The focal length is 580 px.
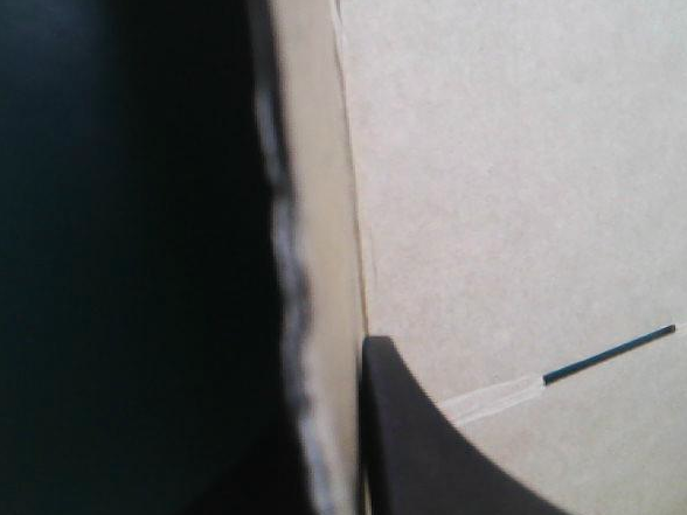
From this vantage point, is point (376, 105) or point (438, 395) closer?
point (376, 105)

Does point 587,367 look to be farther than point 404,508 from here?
Yes

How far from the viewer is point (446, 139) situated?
5.90 inches

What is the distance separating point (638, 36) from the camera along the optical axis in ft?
0.554

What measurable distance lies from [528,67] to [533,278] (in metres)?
0.063

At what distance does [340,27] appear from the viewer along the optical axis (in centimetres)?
12.9

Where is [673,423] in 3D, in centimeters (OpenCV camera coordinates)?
(12.8, 6.4, 23.0)

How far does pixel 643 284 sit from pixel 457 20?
0.383ft

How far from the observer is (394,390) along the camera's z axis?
0.093 meters

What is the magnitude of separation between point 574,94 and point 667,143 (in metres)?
0.046

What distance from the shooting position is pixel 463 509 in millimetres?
63

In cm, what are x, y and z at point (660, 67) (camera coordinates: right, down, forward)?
(9.7, -5.9, 17.6)

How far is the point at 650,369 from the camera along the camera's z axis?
0.214 m

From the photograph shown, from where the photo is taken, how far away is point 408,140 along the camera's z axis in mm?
145

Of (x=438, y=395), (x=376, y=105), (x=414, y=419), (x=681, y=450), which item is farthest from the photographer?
(x=681, y=450)

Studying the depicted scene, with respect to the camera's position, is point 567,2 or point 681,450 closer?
point 567,2

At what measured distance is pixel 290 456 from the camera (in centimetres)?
7.7

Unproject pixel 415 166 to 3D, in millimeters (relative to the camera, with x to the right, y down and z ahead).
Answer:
(19, -24, 148)

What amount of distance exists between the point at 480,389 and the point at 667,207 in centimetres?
8.9

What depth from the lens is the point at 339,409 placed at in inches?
3.57

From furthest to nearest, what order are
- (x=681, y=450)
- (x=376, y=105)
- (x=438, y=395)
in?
(x=681, y=450)
(x=438, y=395)
(x=376, y=105)

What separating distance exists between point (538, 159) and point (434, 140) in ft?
0.120
